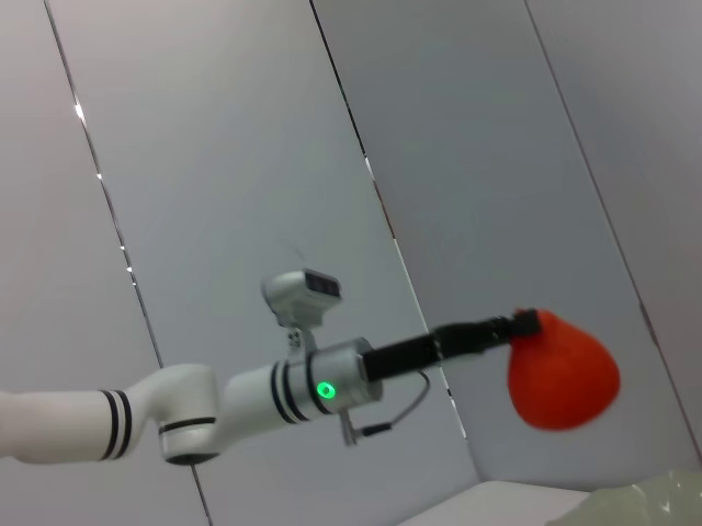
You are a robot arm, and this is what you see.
Query: depth from camera for the spot at (261, 141)
Answer in a sentence.
Result: The estimated depth of the spot at (261, 141) from the camera is 1033 millimetres.
Query: In the actual world, the spot at (58, 256) is how far from the spot at (315, 422)? Answer in a sentence.
Result: The Euclidean distance from the spot at (58, 256) to the spot at (315, 422) measures 426 millimetres.
Query: Say the depth of the spot at (58, 256). Answer in a sentence.
Result: The depth of the spot at (58, 256) is 902 millimetres.
Query: Looking at this photo, what's the depth of the spot at (161, 284)? Answer in a sentence.
Result: Relative to the camera, the spot at (161, 284) sits at a depth of 942 millimetres.
